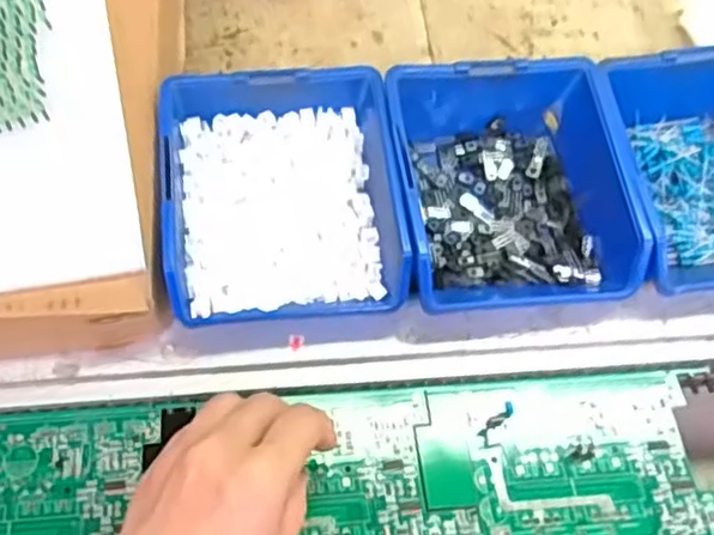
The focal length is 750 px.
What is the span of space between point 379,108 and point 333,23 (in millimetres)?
124

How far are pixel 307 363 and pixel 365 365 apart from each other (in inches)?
1.20

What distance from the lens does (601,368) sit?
405 mm

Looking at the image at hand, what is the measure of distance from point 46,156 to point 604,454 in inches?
12.41

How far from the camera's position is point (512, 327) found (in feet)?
1.316

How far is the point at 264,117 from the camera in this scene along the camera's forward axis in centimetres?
41.4

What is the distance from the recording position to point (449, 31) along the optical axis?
1.637ft

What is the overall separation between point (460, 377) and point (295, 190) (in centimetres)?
13.3

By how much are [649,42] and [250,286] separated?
329 millimetres

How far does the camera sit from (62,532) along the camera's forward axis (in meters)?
0.340

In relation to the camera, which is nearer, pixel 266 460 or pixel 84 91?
pixel 266 460

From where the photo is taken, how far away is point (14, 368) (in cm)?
36.1

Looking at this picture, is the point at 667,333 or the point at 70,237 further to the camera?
the point at 667,333

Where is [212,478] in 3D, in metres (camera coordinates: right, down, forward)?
(-0.055, 0.080, 0.282)

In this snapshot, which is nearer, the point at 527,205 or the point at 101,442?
the point at 101,442

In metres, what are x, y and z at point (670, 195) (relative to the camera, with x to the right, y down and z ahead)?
(0.178, -0.041, 0.445)

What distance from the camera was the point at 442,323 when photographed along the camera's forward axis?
1.298 ft

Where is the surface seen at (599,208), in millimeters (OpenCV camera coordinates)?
(128, -31, 412)

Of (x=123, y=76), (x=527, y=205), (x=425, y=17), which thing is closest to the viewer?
(x=123, y=76)

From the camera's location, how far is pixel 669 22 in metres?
0.519

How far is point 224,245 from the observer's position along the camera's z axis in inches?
15.04

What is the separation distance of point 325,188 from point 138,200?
10.2 centimetres

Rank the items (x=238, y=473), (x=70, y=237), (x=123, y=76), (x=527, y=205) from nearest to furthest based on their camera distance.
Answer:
(x=238, y=473)
(x=70, y=237)
(x=123, y=76)
(x=527, y=205)
